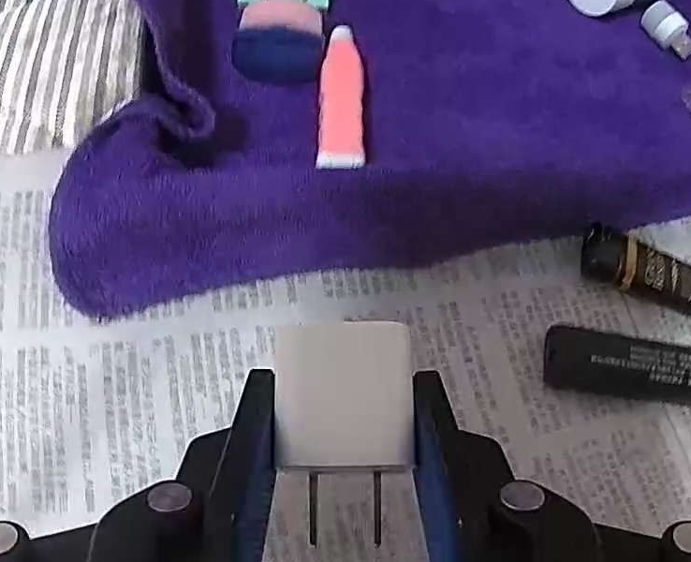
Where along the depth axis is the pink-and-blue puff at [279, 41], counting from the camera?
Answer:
20.4 cm
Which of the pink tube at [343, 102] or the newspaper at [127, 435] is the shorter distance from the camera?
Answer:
the newspaper
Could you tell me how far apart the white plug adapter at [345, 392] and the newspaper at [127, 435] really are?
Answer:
8.4 cm
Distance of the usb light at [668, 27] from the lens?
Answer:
26.7 cm
